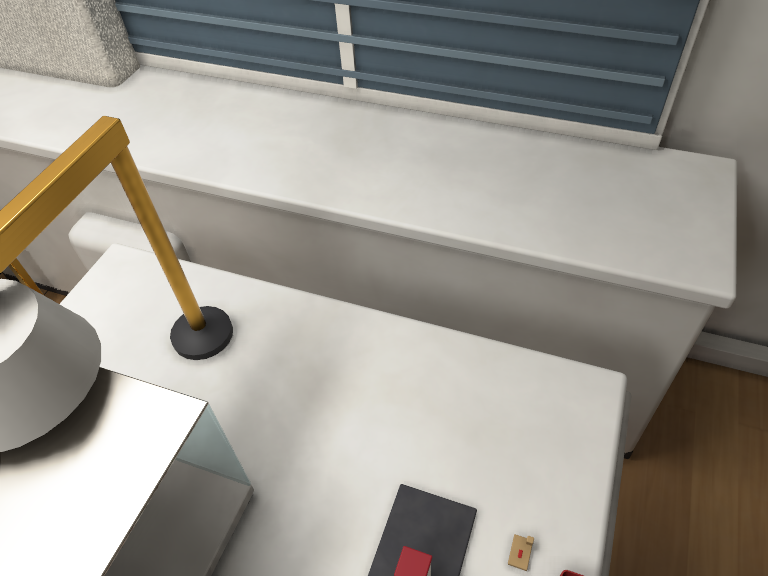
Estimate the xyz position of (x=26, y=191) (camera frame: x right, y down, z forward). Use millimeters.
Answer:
(-514, -139, 892)

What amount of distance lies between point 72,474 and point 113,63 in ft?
5.30

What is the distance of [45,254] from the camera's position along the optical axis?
8.096 feet

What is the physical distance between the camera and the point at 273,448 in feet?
4.08

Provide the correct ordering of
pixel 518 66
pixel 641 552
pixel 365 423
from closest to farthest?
pixel 365 423, pixel 518 66, pixel 641 552

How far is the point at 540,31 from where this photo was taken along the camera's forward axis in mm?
1600

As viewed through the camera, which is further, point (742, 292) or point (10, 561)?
point (742, 292)

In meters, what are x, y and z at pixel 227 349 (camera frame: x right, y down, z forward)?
(-0.355, 0.140, 1.407)

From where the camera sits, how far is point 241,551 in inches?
43.98

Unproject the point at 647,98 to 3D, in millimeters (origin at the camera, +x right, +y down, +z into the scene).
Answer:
(694, -499, 1633)

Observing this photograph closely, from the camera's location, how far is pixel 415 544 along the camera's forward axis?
3.615ft

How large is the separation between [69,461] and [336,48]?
139.8 cm

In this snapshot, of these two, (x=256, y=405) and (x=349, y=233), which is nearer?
(x=256, y=405)

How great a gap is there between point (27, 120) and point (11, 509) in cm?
156.2

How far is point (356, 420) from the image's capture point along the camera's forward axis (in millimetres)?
1275

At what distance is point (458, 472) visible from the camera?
119.2cm

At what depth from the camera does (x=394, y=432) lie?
1.25m

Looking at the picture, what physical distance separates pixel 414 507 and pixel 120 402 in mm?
551

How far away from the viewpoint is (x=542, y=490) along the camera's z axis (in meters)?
1.16

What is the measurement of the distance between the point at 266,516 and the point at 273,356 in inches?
14.14

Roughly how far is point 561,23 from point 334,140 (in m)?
0.69

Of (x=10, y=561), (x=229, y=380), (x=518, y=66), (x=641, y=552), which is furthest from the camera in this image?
(x=641, y=552)
